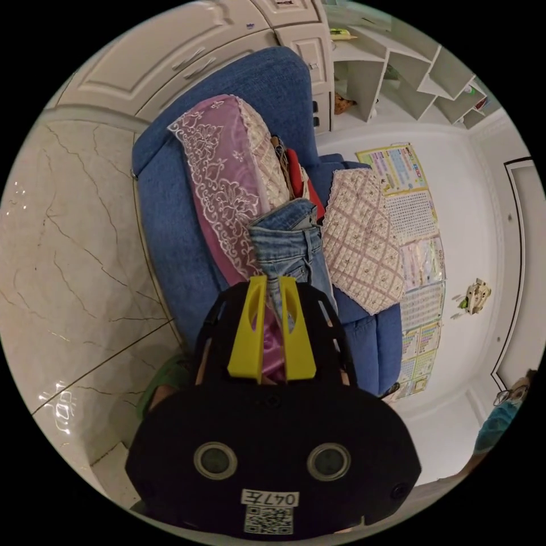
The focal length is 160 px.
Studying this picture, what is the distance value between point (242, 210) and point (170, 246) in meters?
0.320

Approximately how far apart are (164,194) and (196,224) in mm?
201

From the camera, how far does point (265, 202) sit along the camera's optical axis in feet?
1.065

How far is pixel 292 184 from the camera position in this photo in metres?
0.534

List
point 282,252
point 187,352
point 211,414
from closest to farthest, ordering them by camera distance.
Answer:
point 211,414 → point 282,252 → point 187,352

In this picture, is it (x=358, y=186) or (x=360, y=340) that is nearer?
(x=358, y=186)

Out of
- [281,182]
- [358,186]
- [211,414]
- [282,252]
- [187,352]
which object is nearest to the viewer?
[211,414]

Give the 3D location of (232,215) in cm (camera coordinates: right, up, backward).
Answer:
(-8.9, 13.2, -31.5)

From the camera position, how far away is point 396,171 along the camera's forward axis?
1154mm

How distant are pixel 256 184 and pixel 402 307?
1949 millimetres

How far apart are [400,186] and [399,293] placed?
3.610ft

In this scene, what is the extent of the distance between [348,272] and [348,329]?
0.465 meters

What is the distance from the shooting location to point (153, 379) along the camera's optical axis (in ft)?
1.582

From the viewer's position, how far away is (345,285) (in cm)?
102.2

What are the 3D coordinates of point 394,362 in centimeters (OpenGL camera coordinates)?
(121.6, -86.2, -123.4)

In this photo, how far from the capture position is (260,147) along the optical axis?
1.133 ft

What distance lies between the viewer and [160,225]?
45.8 centimetres

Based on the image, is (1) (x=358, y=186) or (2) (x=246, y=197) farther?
(1) (x=358, y=186)

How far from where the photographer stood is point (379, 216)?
973mm

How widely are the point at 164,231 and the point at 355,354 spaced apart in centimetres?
145.9

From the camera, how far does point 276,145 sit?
48.9 cm

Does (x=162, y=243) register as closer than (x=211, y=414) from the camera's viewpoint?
No

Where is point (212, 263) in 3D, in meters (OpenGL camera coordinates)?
(-0.165, 0.038, -0.404)
